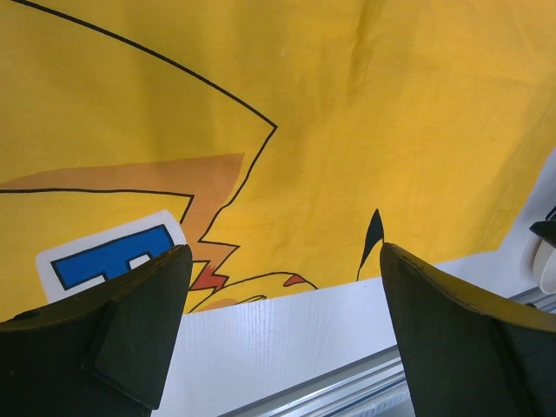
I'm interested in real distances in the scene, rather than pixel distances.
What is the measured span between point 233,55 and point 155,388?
154 mm

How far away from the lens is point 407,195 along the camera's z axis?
0.291m

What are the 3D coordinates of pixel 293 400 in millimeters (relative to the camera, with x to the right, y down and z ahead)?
(12, 221, 388)

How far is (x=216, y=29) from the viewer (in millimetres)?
166

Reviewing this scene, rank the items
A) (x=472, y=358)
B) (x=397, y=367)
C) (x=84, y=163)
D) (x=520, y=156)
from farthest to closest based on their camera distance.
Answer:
(x=397, y=367)
(x=520, y=156)
(x=84, y=163)
(x=472, y=358)

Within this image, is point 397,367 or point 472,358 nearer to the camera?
point 472,358

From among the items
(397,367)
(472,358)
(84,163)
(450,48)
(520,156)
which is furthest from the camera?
(397,367)

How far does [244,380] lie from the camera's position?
12.92 inches

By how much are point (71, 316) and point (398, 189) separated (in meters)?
0.256

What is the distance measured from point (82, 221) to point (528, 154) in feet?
1.303

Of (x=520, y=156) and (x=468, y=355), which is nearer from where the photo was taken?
(x=468, y=355)

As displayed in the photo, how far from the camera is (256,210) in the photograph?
230 millimetres

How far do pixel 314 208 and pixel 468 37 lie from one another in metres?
0.160

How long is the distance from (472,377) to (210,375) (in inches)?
10.80

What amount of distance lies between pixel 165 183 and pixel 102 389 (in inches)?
5.13

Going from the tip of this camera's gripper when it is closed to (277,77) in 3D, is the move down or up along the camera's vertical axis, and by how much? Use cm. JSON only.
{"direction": "up", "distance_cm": 9.3}

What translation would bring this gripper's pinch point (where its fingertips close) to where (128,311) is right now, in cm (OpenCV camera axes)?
(-4.3, 0.9, -5.8)

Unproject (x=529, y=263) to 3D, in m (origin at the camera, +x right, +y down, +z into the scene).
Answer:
(0.363, 0.080, 0.493)

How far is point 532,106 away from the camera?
1.000ft

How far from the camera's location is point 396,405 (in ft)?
1.716

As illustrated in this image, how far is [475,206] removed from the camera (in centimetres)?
34.7

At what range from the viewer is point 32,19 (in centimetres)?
13.5

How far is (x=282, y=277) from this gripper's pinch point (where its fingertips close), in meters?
0.132

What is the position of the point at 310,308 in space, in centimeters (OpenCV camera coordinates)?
(2.6, 9.2, 31.5)

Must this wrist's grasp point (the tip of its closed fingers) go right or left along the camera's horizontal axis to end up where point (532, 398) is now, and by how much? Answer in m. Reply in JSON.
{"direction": "right", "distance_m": 0.044}

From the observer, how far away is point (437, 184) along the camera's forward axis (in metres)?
0.301

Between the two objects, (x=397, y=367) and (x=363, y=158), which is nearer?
(x=363, y=158)
